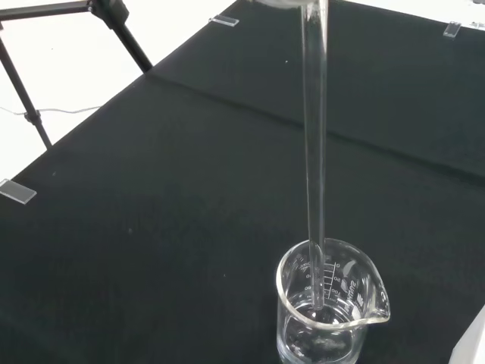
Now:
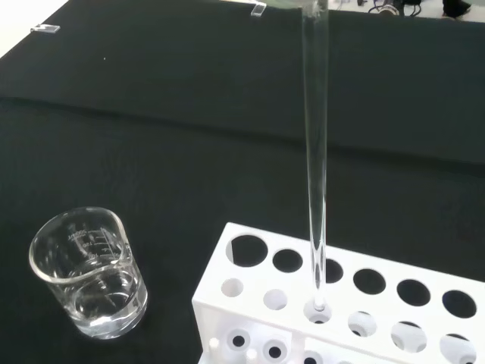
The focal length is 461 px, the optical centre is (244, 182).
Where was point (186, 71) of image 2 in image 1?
[375, 88]
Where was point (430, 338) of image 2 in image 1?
out of view
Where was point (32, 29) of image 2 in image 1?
[210, 20]
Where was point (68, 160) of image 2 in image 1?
[255, 166]
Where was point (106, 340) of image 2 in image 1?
out of view
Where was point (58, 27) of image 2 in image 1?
[237, 21]
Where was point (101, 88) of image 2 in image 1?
[284, 93]
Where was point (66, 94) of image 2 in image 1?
[249, 94]
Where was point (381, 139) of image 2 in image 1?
out of view
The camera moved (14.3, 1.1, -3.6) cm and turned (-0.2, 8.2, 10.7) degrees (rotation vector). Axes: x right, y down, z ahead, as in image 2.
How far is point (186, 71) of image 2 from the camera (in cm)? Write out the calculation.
In image 1: (375, 88)
Lens distortion: small
Corrected for the turn = (375, 88) rotated by (0.2, -8.2, -10.7) degrees = (287, 73)
Shift in x = 287 - 186 = 101 px
Pixels from centre = 287 - 244 = 43 px
Depth = (focal length · move right - pixels from centre · move ahead) / shift = (461 · 14.3 - 43 · (-3.6)) / 101 = (6592.3 - (-154.8)) / 101 = 6747.1 / 101 = 66.8 cm
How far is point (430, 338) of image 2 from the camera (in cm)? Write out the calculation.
In image 1: out of view, so can't triangulate
Depth by eye ≈ 29.3 cm
